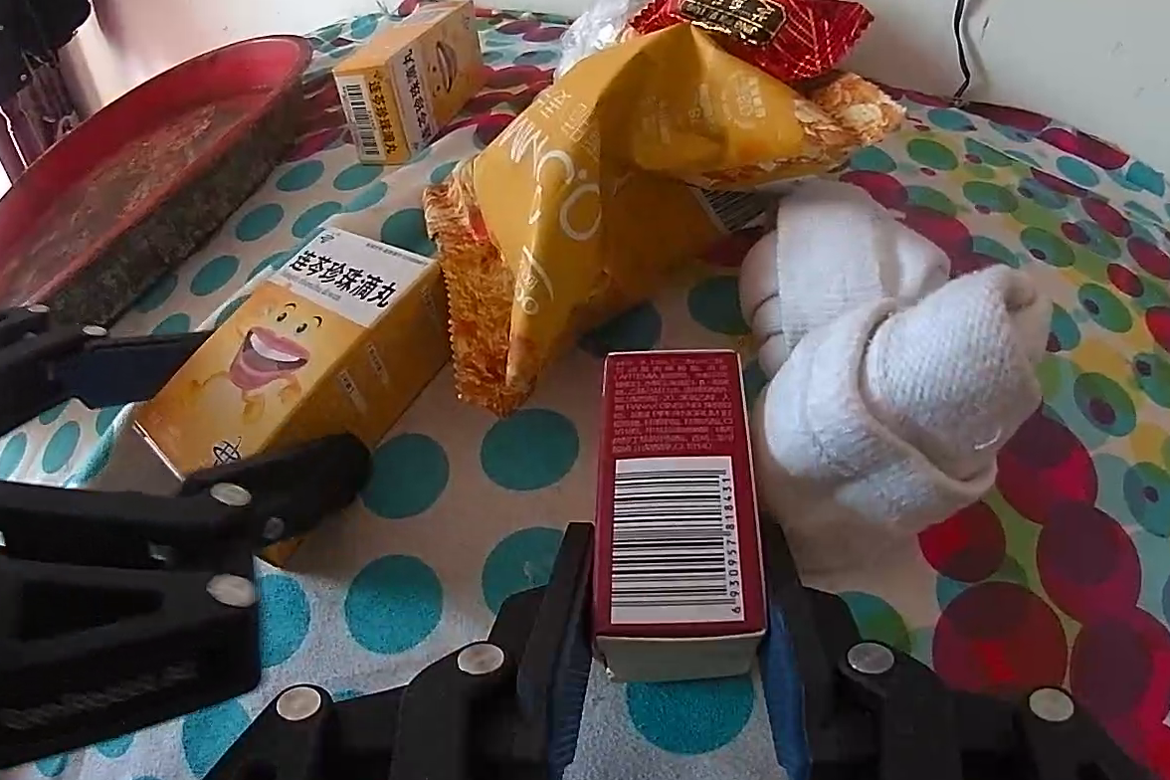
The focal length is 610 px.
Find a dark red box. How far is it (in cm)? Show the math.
Pixel: (678, 571)
Endpoints: (597, 515), (757, 515)
Size in pixels = 757 - 597 = 160 px
True size ≈ 2.8 cm
Depth = focal length × true size / size in pixels = 610 × 2.8 / 160 = 10.7 cm
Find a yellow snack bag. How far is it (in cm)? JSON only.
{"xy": [617, 176], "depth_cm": 12.9}
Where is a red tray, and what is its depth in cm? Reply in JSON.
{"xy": [197, 112], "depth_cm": 32.0}
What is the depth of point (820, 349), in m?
0.11
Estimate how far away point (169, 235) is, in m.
0.19
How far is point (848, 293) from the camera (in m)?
0.12
